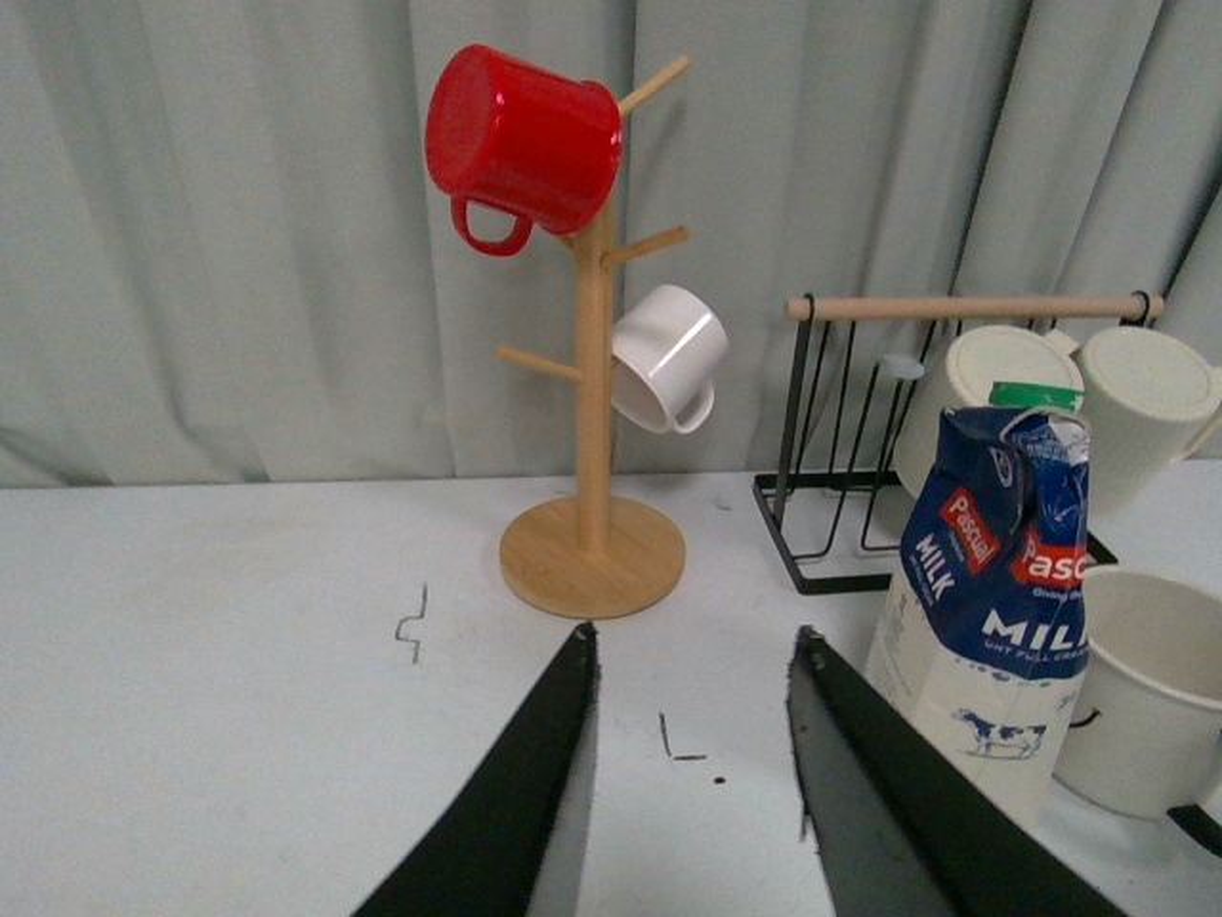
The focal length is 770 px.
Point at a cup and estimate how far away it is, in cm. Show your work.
Location: (669, 344)
Edges: (647, 428), (683, 289)
Apparent span = sqrt((683 - 647)^2 + (428 - 289)^2) = 144 px
Physical span: about 8.9 cm
Distance from the camera = focal length * physical span / apparent span = 770 * 8.9 / 144 = 47.6 cm
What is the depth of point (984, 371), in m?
0.42
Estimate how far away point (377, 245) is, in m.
0.48
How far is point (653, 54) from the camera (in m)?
0.42
